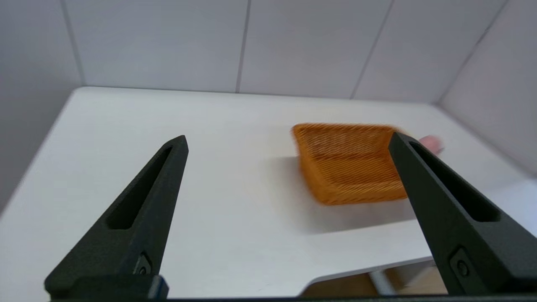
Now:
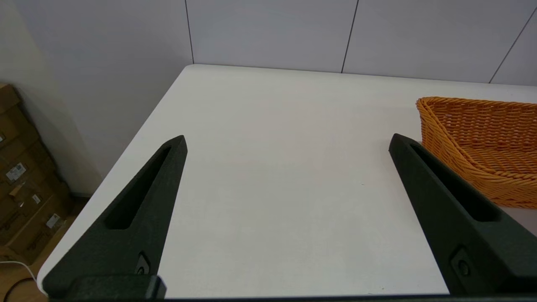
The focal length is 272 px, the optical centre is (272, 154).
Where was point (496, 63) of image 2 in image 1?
[354, 86]
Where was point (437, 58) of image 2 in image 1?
[312, 81]
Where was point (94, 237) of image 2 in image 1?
on the gripper
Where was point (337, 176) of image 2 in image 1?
[231, 198]
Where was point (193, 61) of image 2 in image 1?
[82, 83]
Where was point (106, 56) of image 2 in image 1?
out of view
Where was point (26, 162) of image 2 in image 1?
out of view
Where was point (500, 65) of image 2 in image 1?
[357, 87]
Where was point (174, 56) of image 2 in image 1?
[58, 78]
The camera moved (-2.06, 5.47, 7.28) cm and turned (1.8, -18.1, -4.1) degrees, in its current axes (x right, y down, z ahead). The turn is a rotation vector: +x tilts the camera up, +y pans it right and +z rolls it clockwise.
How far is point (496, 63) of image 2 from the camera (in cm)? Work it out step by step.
Match in image 1: (354, 86)
Lens distortion: small
With the camera's turn undone = (354, 86) rotated by (-1.8, 18.1, 4.1) degrees = (466, 95)
Disparity in y = 95 - 63 = 32 px
Pixels from centre = 95 - 154 = -59 px
Depth = (focal length * move down - pixels from centre * move ahead) / disparity = (272 * 5.47 - (-59) * 7.28) / 32 = (1487.84 - (-429.52)) / 32 = 1917.36 / 32 = 59.9 cm
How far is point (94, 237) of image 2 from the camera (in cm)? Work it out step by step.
Match in image 1: it moves with the camera, so can't triangulate
Depth ~ 6.8 cm
